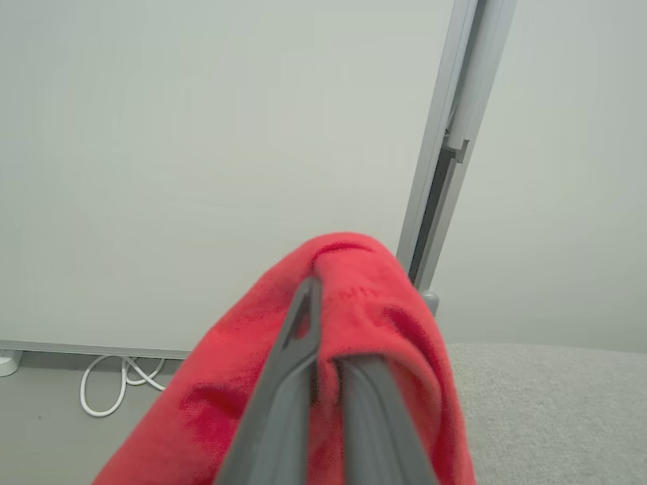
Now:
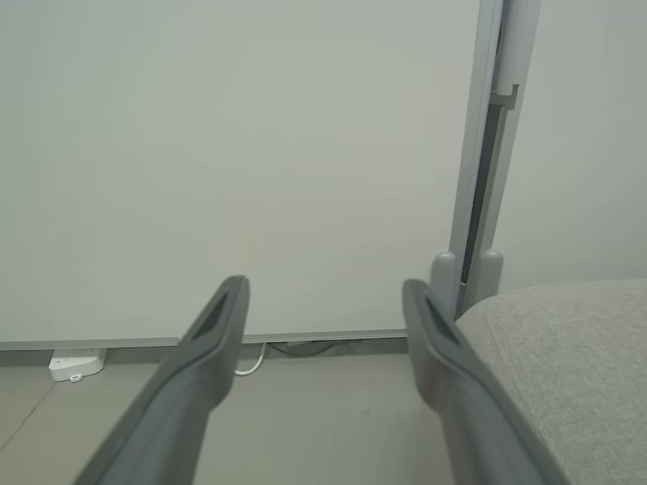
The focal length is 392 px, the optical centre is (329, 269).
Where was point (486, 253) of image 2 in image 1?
[423, 294]
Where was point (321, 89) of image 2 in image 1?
[278, 115]
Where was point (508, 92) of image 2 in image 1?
[458, 146]
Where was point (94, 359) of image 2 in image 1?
[8, 360]
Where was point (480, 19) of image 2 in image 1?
[439, 73]
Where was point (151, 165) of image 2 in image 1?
[90, 167]
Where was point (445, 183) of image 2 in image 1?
[391, 222]
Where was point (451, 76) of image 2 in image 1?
[407, 122]
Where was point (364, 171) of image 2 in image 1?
[314, 201]
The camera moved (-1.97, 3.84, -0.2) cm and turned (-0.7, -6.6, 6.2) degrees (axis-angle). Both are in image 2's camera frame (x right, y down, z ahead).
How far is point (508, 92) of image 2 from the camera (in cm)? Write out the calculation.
Same point in image 1: (458, 146)
Lens distortion: small
With the camera's turn undone = (458, 146) rotated by (0.7, 6.6, -6.2) degrees = (496, 119)
Disparity in y = 119 - 92 = 27 px
Pixels from centre = 119 - 269 = -150 px
Depth = (focal length · move down - pixels from centre · move ahead) / disparity = (392 · 3.84 - (-150) · (-0.2)) / 27 = (1505.28 - 30) / 27 = 1475.28 / 27 = 54.6 cm
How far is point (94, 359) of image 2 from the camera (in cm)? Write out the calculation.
Same point in image 1: (8, 360)
Lens distortion: too large to triangulate
Estimated depth ≈ 77.5 cm
